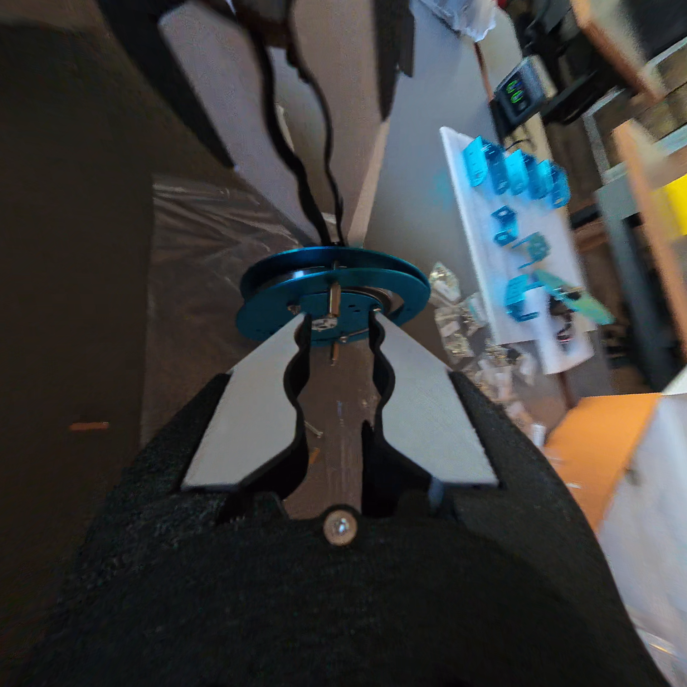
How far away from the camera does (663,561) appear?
1.069 feet

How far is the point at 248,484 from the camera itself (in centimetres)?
6.3

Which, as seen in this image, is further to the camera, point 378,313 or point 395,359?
point 378,313

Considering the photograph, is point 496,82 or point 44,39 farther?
point 496,82

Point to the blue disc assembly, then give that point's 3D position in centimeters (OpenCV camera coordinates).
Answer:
(332, 293), at (-0.5, -2.4, 13.8)

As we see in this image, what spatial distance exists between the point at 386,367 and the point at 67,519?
7.45 inches

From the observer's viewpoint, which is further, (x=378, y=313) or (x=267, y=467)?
(x=378, y=313)

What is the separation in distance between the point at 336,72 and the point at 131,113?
0.693 ft

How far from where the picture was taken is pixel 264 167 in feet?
0.366

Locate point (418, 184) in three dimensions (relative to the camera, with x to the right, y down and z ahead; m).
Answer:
(0.092, -0.197, 0.355)

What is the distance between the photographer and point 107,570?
49 millimetres

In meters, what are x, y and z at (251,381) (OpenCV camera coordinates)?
(-0.029, 0.012, 0.090)

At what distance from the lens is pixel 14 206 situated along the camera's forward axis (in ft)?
0.556

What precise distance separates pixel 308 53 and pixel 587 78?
1.952 metres

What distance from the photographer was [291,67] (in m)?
0.296

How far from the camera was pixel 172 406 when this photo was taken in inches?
7.30

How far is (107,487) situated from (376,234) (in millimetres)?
293

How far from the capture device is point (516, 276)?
1.353 ft
